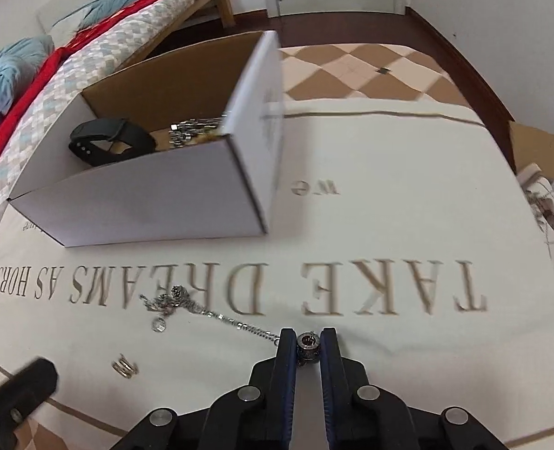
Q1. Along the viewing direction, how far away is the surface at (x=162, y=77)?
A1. The depth of the surface at (x=162, y=77) is 19.4 cm.

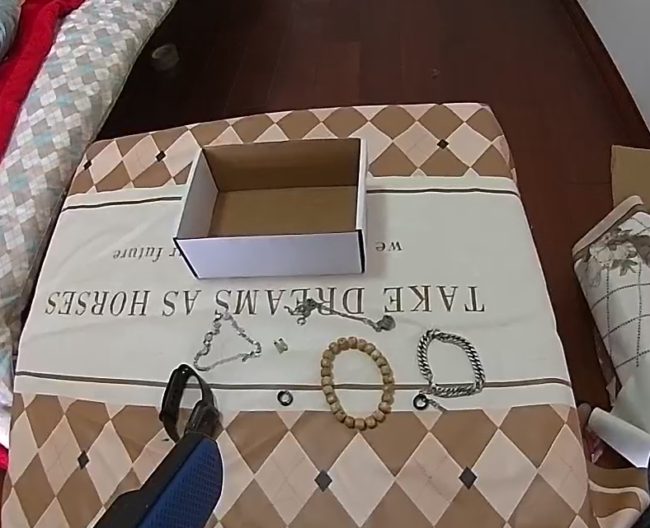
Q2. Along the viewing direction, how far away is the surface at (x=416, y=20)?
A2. The depth of the surface at (x=416, y=20) is 156.0 cm.

